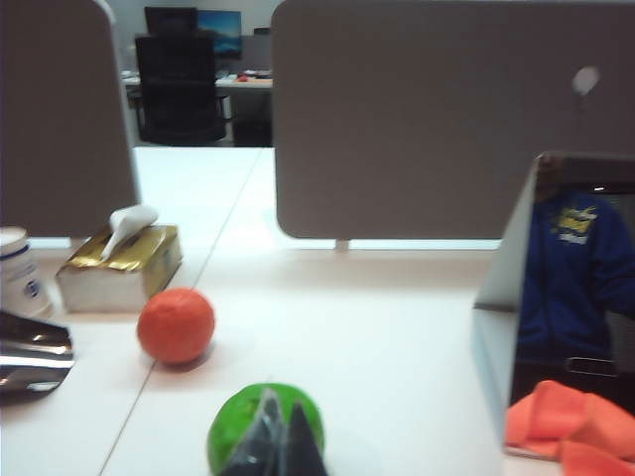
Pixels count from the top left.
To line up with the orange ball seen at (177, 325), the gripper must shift left.
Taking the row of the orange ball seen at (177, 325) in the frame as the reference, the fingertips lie below it.
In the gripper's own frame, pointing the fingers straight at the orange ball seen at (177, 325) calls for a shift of 5.1 in to the left and 7.5 in down.
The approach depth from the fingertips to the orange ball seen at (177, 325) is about 10.1 in.
